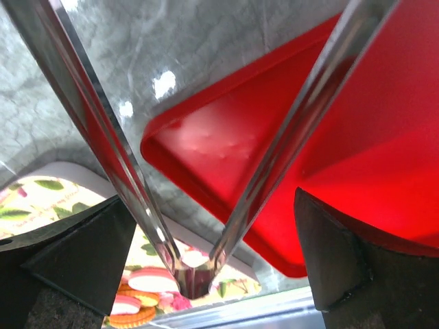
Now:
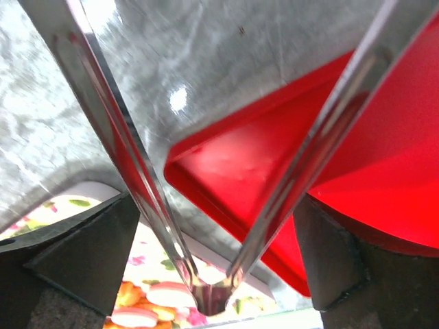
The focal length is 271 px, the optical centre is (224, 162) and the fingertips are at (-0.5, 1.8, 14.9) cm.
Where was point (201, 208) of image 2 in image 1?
[182, 189]
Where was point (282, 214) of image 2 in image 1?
[264, 195]
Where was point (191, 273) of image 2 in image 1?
[173, 257]
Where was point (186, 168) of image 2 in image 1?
[164, 145]
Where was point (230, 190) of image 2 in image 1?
[211, 169]
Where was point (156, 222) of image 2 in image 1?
[136, 205]
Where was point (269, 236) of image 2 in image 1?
[250, 217]
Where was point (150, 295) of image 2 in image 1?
[132, 281]
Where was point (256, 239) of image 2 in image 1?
[238, 221]
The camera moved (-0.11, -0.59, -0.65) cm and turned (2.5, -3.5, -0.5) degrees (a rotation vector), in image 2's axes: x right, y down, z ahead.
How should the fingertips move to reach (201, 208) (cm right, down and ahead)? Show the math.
Match in image 1: (182, 189)
Lens distortion: small
Corrected for the turn = (182, 189) rotated by (-2.5, 3.5, 0.5) degrees = (198, 200)
Disparity in y = 200 - 208 = -8 px, too small to triangulate
Estimated depth ~ 15.3 cm
Right of the camera = (x - centre x) * depth / focal length = (201 - 224) * 15.3 / 271 = -1.3 cm
Down from the camera = (y - centre y) * depth / focal length = (208 - 162) * 15.3 / 271 = 2.6 cm
From the fingertips = (right, down, depth) - fingertips = (-1.3, 2.6, 15.3) - (-0.5, 1.8, 14.9) = (-0.8, 0.8, 0.4) cm
Would closing now pinch that exact spot? yes
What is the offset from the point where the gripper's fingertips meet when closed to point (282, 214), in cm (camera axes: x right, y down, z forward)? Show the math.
Match in image 1: (264, 195)
Lens distortion: small
Corrected for the turn = (264, 195) rotated by (-2.5, 3.5, 0.5) degrees = (281, 208)
Disparity in y = 208 - 214 = -6 px, too small to triangulate
Estimated depth ~ 13.1 cm
Right of the camera = (x - centre x) * depth / focal length = (282 - 224) * 13.1 / 271 = 2.8 cm
Down from the camera = (y - centre y) * depth / focal length = (214 - 162) * 13.1 / 271 = 2.5 cm
From the fingertips = (right, down, depth) - fingertips = (2.8, 2.5, 13.1) - (-0.5, 1.8, 14.9) = (3.3, 0.7, -1.8) cm
Would closing now pinch that exact spot? maybe
